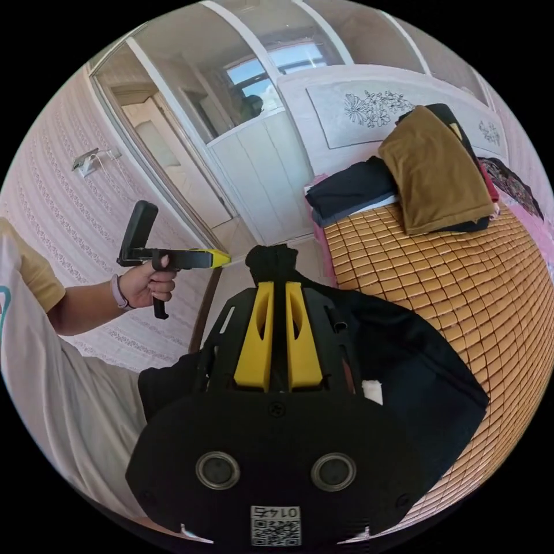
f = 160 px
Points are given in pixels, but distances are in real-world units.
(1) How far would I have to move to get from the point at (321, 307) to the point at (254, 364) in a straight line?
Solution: approx. 4.9 centimeters
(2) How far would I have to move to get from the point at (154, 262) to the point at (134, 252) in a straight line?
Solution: approx. 4.4 centimeters
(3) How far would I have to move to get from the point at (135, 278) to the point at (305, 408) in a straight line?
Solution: approx. 27.6 centimeters
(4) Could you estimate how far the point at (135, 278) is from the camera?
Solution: approx. 19.2 centimeters
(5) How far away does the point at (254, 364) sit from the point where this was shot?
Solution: approx. 6.4 centimeters
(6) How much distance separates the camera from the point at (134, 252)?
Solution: approx. 18.1 centimeters
